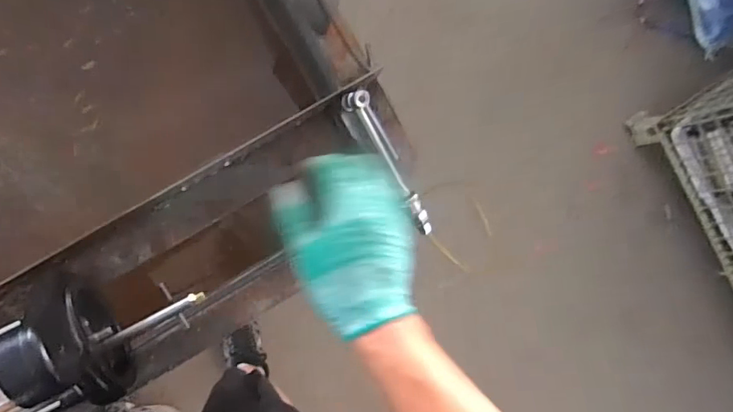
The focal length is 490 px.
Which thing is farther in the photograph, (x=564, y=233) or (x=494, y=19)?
(x=564, y=233)

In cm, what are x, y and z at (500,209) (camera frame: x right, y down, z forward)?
(45.4, 1.8, 177.7)

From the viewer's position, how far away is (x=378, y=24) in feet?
4.700

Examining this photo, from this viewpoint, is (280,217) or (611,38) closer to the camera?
(280,217)

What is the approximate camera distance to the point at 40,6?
607 mm

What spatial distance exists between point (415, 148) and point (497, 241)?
18.49 inches

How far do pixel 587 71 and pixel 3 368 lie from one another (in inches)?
64.41

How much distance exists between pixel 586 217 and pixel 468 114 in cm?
53.4

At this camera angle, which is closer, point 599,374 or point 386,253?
point 386,253

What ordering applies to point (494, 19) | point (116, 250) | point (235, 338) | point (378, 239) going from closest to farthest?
point (378, 239) < point (116, 250) < point (235, 338) < point (494, 19)

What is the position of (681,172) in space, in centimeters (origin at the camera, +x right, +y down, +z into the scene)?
(84.3, -8.4, 144.9)

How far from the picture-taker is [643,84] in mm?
1525

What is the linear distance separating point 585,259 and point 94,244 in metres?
1.648

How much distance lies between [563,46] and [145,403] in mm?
1534

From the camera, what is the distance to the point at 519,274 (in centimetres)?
183.7

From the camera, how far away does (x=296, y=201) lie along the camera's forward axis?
0.407m

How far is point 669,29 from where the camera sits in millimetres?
1523

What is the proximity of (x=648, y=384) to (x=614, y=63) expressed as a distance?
3.574 feet

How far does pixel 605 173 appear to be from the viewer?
162.2cm

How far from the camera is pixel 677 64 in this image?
1.533 m

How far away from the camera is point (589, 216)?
169.9 cm

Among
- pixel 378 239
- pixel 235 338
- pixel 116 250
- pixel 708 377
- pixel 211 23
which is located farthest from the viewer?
pixel 708 377

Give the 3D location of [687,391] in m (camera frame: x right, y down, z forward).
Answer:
(1.051, 0.623, 1.713)
